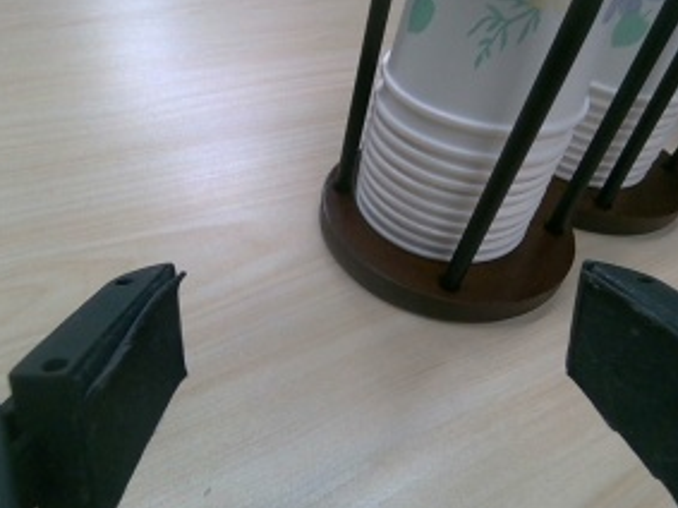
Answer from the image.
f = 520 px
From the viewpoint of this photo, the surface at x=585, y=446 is 6 inches away.
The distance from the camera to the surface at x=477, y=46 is 6 inches.
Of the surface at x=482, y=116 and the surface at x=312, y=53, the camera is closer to the surface at x=482, y=116.
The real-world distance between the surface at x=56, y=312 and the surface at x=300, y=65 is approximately 9 inches.
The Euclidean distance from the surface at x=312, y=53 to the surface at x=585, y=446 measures 11 inches.
